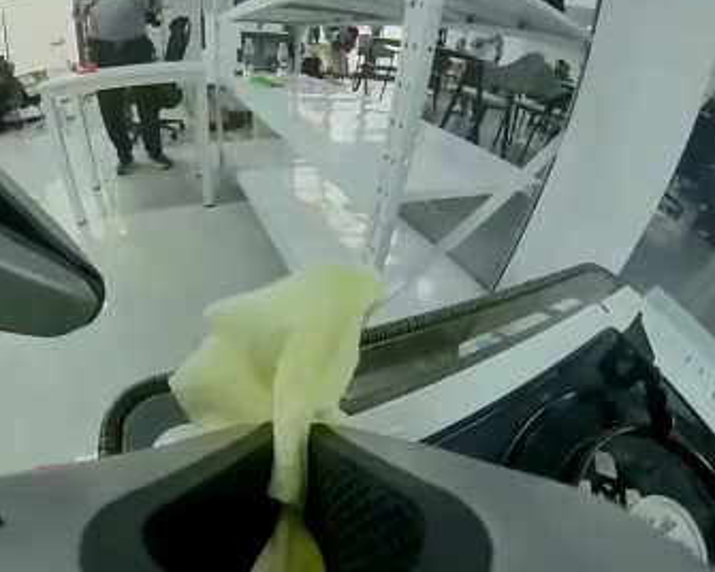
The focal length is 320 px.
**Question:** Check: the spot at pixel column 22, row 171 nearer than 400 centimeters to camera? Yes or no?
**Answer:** yes

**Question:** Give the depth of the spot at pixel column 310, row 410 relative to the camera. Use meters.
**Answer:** 0.107 meters

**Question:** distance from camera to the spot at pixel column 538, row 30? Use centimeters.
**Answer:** 72.3 centimeters

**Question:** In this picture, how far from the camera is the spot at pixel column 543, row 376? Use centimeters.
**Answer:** 16.6 centimeters

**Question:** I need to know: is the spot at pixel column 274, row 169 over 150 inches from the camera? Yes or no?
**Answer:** no

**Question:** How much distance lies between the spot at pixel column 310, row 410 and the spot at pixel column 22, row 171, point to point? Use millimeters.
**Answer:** 3337 millimeters

